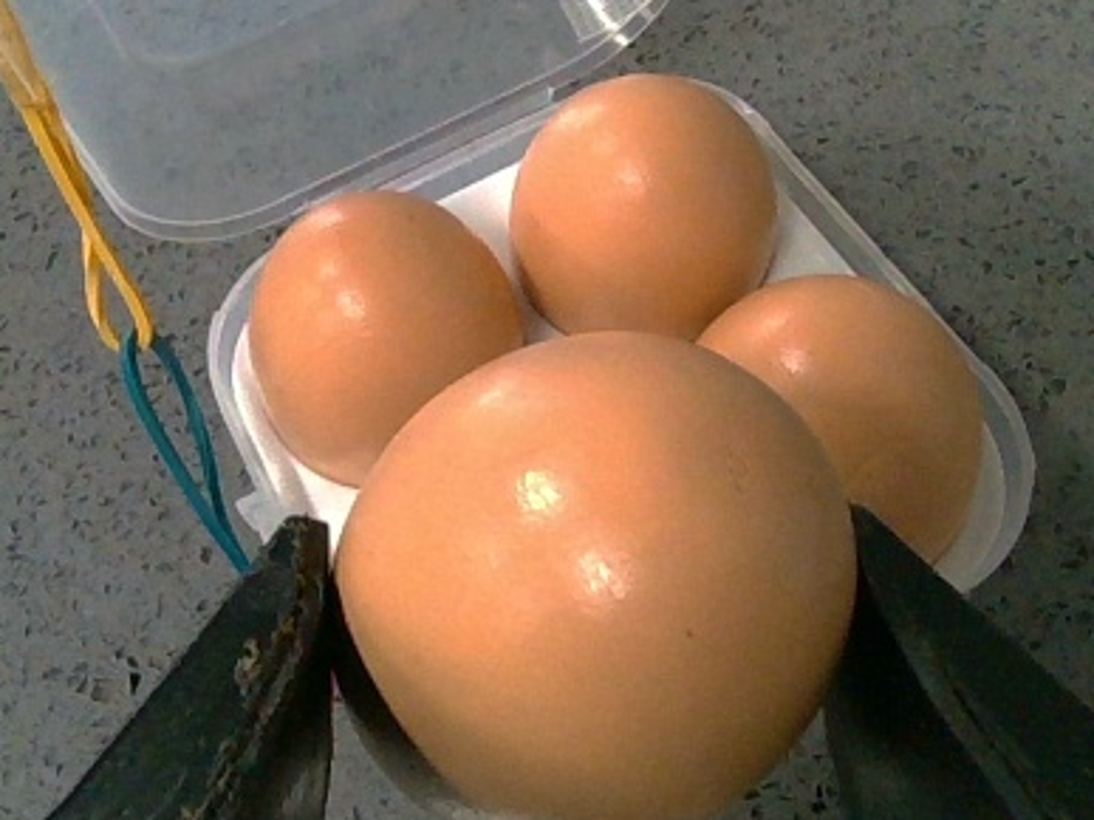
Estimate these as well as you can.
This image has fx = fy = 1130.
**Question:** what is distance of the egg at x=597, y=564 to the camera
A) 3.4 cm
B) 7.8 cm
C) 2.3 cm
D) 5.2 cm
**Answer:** B)

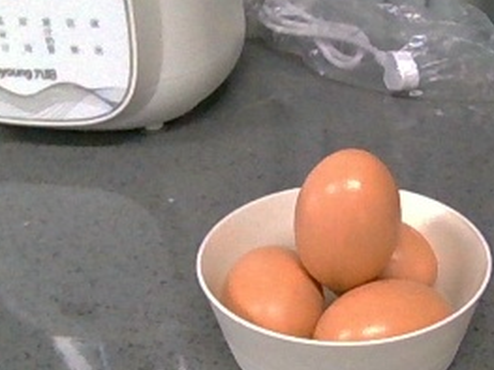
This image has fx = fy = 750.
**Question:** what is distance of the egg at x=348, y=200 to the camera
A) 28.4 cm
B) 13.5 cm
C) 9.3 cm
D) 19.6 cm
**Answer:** A)

